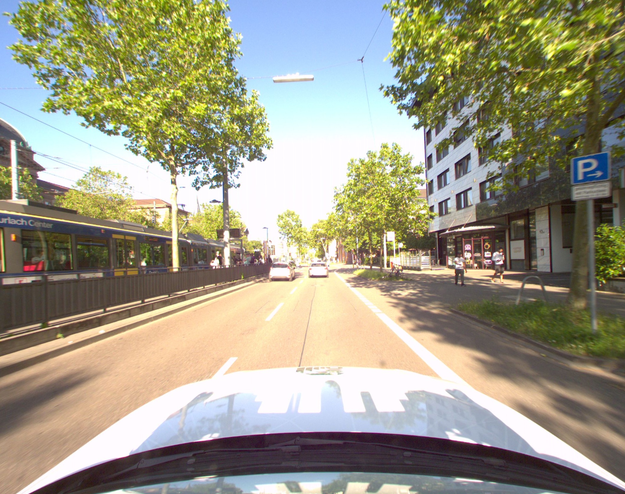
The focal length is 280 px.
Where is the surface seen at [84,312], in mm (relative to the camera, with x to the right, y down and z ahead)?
(-4847, 1386, 6069)

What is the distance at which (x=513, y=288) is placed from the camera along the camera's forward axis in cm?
1183

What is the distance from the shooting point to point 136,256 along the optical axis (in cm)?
1367

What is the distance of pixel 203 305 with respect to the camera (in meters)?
10.1

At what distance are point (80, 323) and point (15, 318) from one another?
3.76 feet

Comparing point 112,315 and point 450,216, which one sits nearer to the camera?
point 112,315

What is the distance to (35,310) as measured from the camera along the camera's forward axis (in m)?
5.02

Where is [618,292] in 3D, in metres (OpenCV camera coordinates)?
(10.20, 1.51, 9.31)

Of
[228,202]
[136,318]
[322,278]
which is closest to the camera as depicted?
[136,318]

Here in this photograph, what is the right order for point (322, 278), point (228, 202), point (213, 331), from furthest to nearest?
1. point (322, 278)
2. point (228, 202)
3. point (213, 331)

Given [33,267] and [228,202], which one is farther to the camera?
[228,202]

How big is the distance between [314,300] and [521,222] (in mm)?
19752

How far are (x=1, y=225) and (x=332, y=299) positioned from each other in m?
10.3

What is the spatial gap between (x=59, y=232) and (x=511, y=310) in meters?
13.5

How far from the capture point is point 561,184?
620 inches

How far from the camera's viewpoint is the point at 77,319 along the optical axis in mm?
6065

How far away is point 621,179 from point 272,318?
40.8ft

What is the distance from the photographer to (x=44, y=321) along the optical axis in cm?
515

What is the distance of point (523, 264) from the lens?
68.5ft

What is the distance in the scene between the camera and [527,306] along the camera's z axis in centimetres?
563

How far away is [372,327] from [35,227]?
10.5m

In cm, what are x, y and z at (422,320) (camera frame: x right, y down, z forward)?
(277, 182, 705)

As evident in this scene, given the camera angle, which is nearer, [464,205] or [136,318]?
[136,318]
